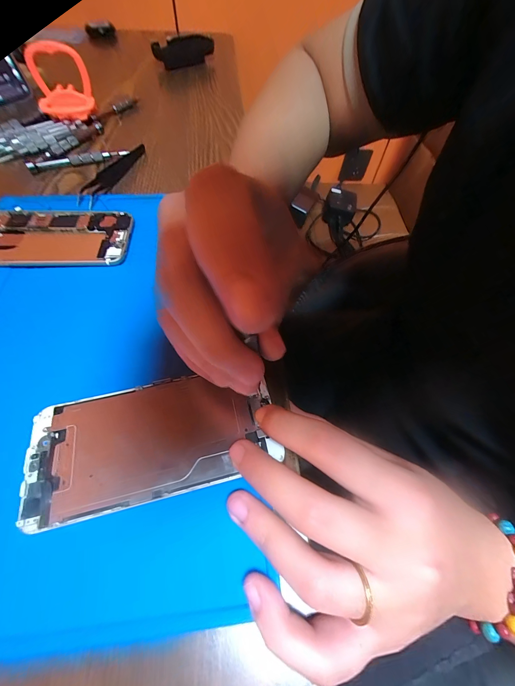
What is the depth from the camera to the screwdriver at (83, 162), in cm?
29.9
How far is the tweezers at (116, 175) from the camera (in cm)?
29.2
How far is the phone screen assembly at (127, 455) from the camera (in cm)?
15.4
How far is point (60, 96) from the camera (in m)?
0.300
